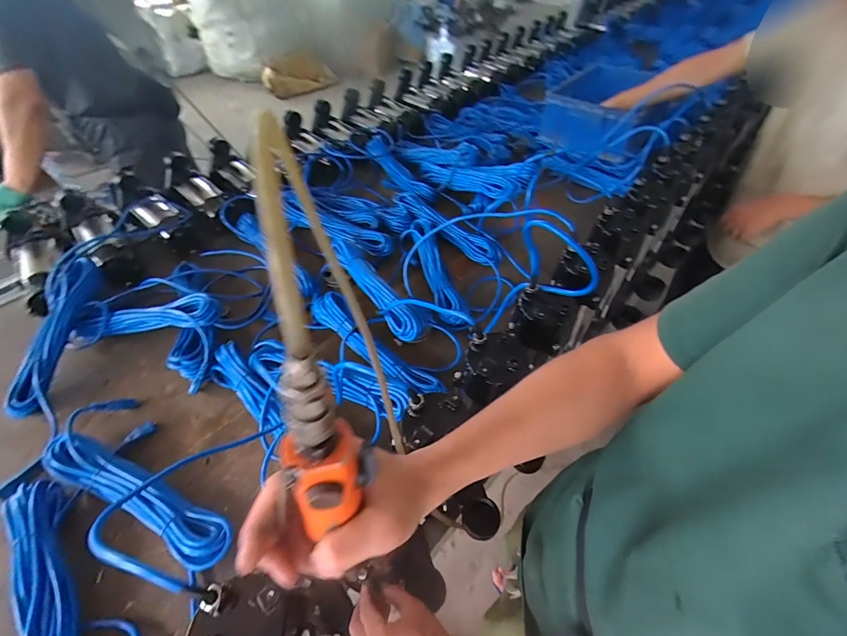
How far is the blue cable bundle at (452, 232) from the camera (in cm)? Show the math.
Opposite edges: (400, 193), (498, 263)
True span ≈ 31.9 cm
Apparent span = sqrt((498 - 400)^2 + (263 - 193)^2) = 120 px
Focal length ≈ 370 px
Depth = focal length * true span / apparent span = 370 * 31.9 / 120 = 98.4 cm
